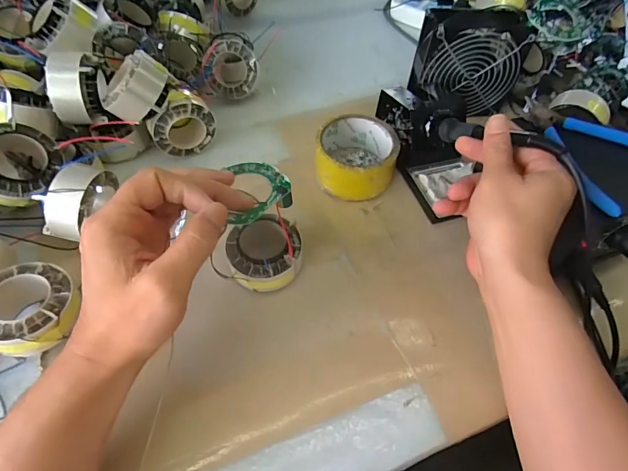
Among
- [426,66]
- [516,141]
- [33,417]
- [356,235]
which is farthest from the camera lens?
[426,66]

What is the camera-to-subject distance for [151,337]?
0.788 feet

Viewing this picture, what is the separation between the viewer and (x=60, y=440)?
0.23 meters

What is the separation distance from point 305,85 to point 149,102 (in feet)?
0.77

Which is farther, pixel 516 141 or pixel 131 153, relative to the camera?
pixel 131 153

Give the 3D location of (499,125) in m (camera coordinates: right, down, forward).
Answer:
(0.152, -0.089, 0.323)

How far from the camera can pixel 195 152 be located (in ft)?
1.53

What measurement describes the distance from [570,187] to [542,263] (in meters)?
0.06

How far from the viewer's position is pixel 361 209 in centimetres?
42.7

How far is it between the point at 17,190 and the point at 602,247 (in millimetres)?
512

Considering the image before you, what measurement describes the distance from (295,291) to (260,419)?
0.11 m

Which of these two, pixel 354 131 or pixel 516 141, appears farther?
pixel 354 131

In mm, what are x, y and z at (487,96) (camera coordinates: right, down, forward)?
(214, -171, 490)

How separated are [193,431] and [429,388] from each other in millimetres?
184

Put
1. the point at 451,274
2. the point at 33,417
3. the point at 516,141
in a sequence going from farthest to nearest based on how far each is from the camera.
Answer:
the point at 451,274 > the point at 516,141 > the point at 33,417

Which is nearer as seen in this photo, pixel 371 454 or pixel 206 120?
pixel 371 454

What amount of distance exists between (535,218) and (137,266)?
25.9cm

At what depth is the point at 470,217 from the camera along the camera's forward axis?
30.8 centimetres

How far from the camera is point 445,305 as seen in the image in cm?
35.8

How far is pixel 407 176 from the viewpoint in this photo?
1.429 feet

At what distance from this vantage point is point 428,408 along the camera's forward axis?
316 mm

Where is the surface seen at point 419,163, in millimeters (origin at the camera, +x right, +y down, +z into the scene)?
(111, -75, 418)

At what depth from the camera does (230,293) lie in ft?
1.18
